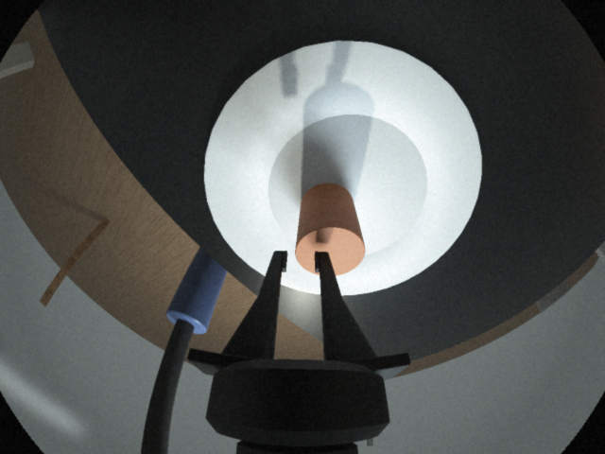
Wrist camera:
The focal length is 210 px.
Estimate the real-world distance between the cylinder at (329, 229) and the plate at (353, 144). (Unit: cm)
About 7 centimetres apart.
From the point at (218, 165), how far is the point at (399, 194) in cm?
They're about 16 centimetres apart.
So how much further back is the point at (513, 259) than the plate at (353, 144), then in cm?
Just about 7 centimetres.
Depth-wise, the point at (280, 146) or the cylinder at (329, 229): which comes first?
Closer: the cylinder at (329, 229)
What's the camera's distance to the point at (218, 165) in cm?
Its depth is about 16 centimetres.
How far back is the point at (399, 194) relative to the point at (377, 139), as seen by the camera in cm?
About 3 centimetres further away.
